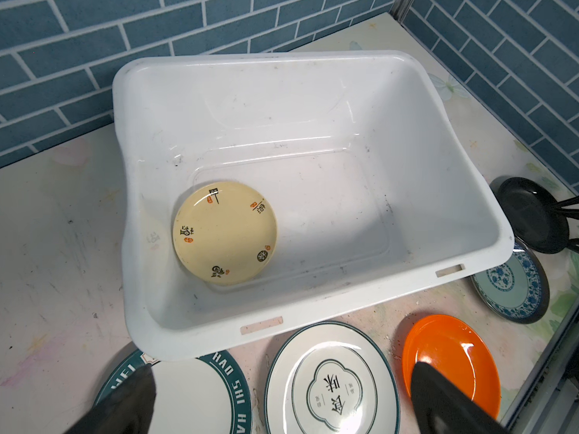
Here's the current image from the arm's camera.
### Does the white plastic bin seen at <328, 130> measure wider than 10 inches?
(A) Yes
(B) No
(A) Yes

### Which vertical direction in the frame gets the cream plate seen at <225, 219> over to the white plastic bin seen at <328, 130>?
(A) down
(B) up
(B) up

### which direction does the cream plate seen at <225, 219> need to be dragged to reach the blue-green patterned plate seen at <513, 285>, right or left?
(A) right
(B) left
(A) right

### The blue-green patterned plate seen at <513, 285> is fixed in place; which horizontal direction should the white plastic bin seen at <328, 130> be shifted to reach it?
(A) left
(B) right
(B) right

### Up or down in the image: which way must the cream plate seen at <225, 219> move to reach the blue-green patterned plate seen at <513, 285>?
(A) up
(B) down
(B) down

